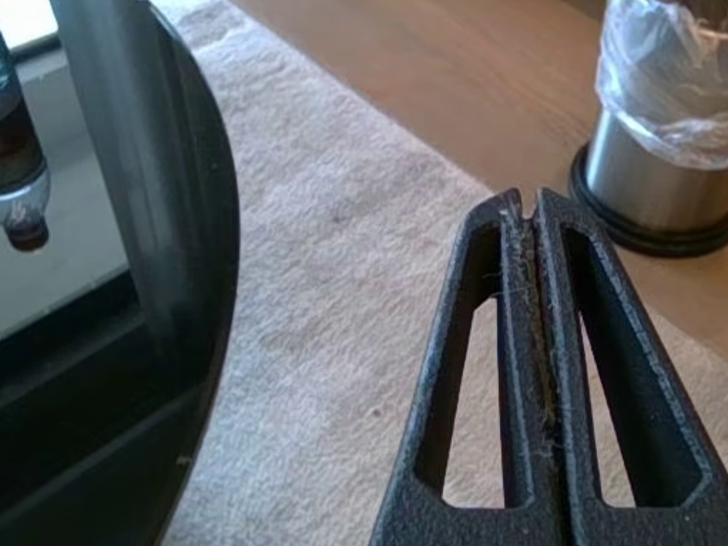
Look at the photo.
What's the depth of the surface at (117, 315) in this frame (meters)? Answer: The surface at (117, 315) is at a depth of 0.471 m.
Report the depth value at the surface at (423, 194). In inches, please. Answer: The surface at (423, 194) appears at a camera distance of 46.7 in.
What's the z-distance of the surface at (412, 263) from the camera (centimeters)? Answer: Relative to the camera, the surface at (412, 263) sits at a depth of 110.4 cm.
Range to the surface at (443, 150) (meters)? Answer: In this image, the depth of the surface at (443, 150) is roughly 1.254 m.
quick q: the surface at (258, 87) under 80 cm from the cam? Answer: No
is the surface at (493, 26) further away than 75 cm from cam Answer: Yes
